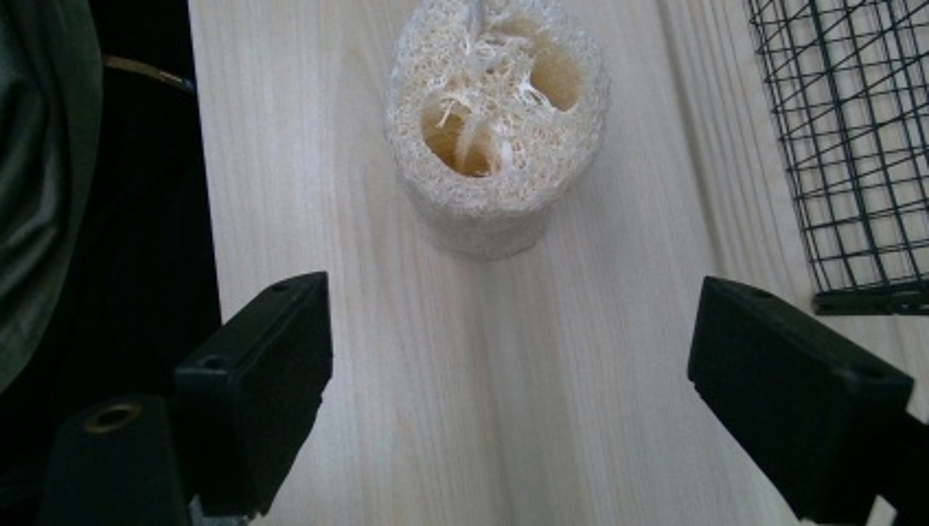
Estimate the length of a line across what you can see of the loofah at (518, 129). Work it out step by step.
Real size ~ 5.8 cm
Opposite edges: (386, 129), (601, 129)
Size in the image = 601 - 386 = 215 px
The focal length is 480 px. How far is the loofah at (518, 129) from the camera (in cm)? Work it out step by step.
Distance from the camera = focal length * real size / size in the image = 480 * 5.8 / 215 = 12.9 cm
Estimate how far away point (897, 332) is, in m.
0.191
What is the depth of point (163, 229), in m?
0.292
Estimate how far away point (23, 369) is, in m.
0.272
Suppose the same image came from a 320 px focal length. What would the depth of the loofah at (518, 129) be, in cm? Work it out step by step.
Distance from the camera = focal length * real size / size in the image = 320 * 5.8 / 215 = 8.6 cm
